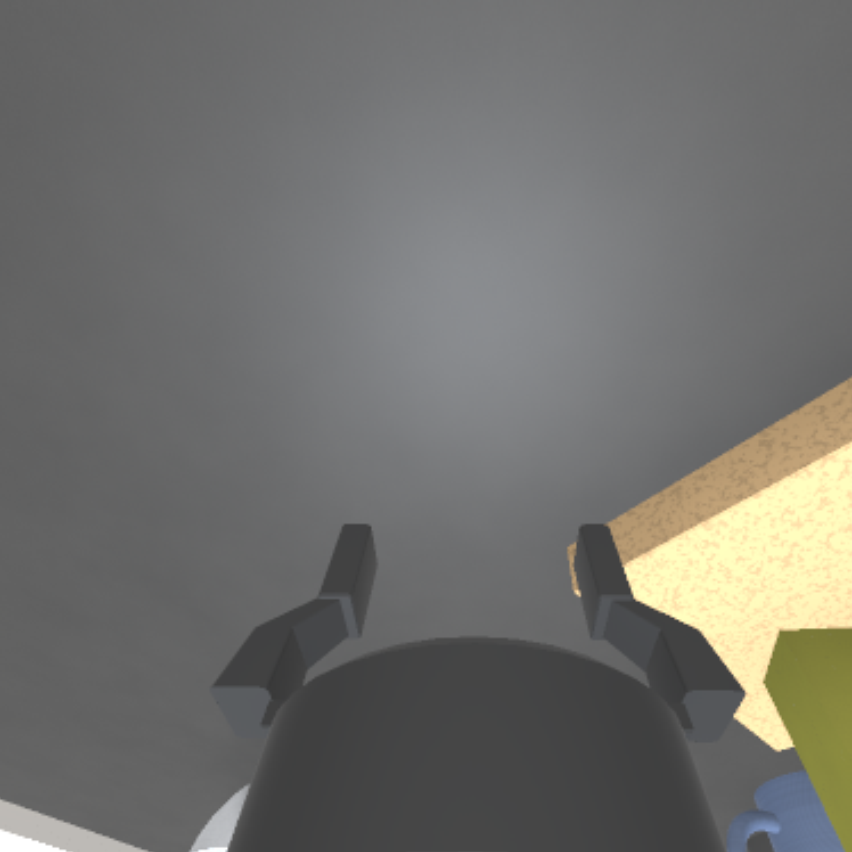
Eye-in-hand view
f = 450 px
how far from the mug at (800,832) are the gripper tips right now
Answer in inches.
Distance is 11.8 inches.

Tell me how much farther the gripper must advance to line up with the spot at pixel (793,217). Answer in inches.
Close to 1.2 inches.

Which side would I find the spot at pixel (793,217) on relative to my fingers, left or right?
Looks like right.

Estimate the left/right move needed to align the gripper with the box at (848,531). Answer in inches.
Estimate: 4.7 inches right.

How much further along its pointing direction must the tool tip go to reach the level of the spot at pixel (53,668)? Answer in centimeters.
The spot at pixel (53,668): 5.0 centimeters.

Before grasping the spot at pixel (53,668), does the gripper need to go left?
Yes

